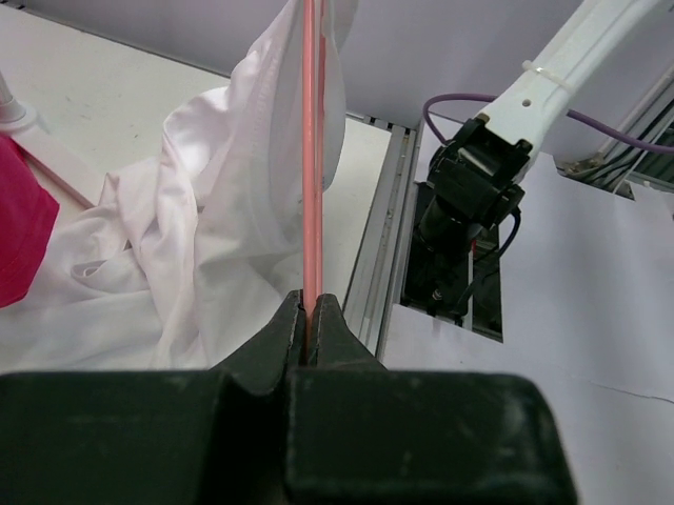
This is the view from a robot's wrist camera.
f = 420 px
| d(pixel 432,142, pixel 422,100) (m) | 0.081 |
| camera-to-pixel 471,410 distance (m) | 0.033 |
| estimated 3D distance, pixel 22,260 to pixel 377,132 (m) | 0.501 |
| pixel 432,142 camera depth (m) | 0.623 |
